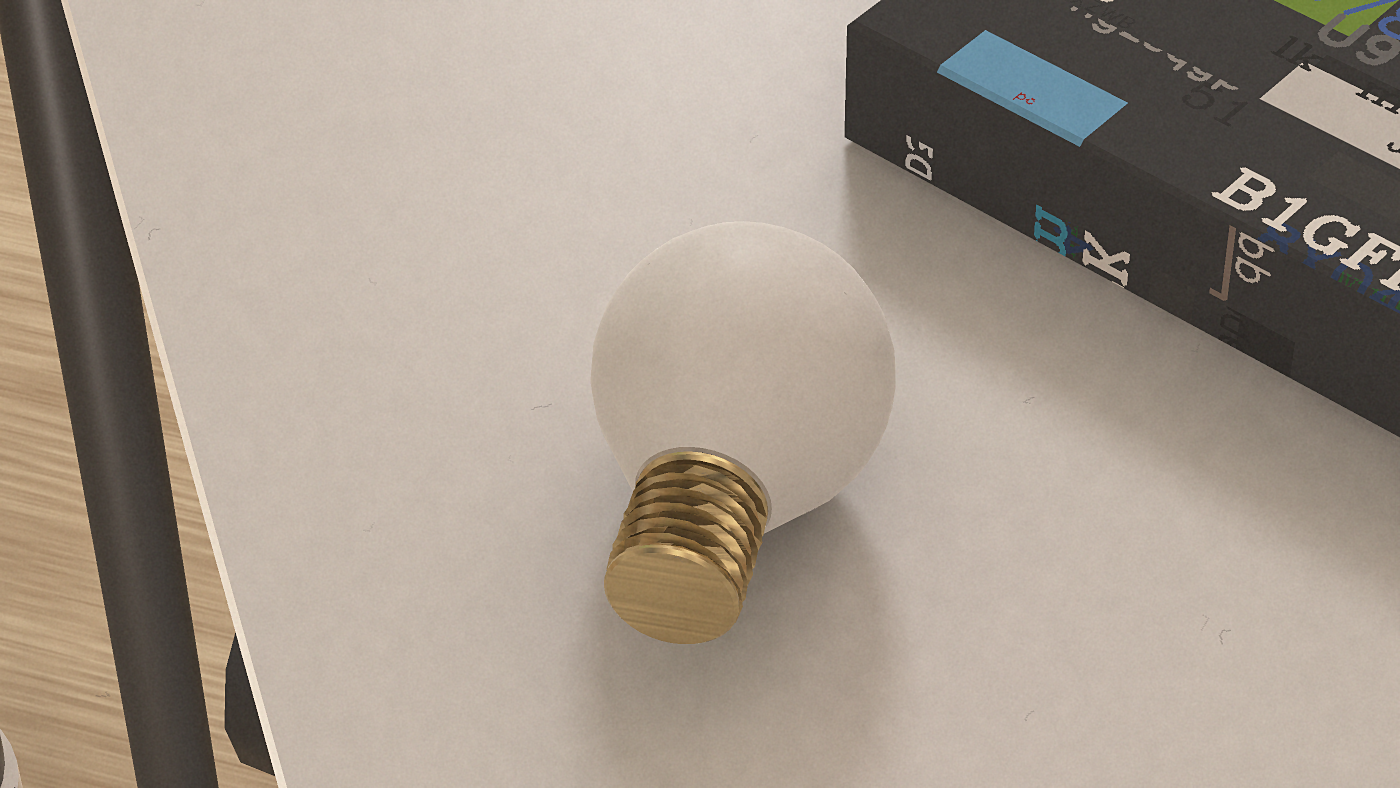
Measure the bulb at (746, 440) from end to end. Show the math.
True size ~ 4.4 cm
Endpoints: (732, 222), (755, 563)
Size in the image = sqrt((755 - 732)**2 + (563 - 222)**2) = 342 px
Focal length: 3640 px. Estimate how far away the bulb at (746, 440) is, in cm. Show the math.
Distance from the camera = focal length * true size / size in the image = 3640 * 4.4 / 342 = 46.8 cm
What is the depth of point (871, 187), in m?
0.51
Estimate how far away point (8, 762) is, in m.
1.11
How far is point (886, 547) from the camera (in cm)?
45.9
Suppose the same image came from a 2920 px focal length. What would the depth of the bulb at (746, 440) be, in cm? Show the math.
Distance from the camera = focal length * true size / size in the image = 2920 * 4.4 / 342 = 37.6 cm
